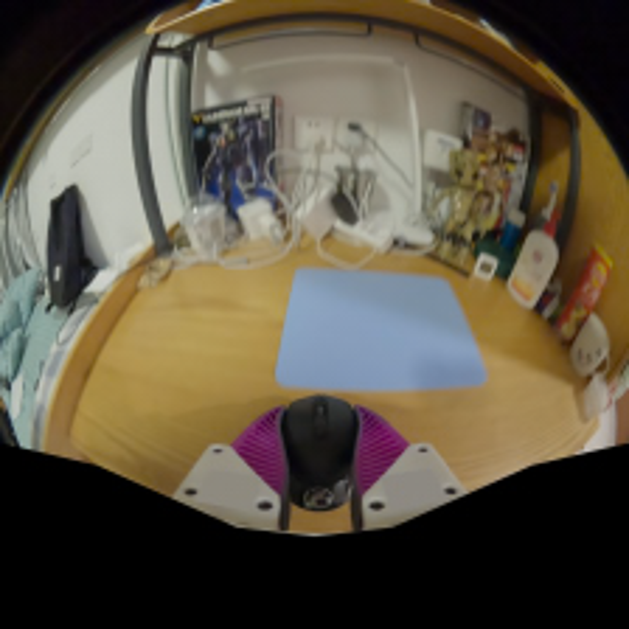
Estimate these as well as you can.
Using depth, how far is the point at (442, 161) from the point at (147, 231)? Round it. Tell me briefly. 35 inches
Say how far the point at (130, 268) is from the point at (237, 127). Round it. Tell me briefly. roughly 14 inches
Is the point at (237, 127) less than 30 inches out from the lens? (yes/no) Yes
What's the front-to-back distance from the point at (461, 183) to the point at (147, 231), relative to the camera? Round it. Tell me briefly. The gap is 11 inches.
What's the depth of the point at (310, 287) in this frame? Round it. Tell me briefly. Approximately 15 inches.
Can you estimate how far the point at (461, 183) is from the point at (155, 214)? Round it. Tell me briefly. ~24 inches
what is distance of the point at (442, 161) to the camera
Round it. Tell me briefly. 16 inches.
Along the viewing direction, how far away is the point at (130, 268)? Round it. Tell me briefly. About 14 inches from the camera.
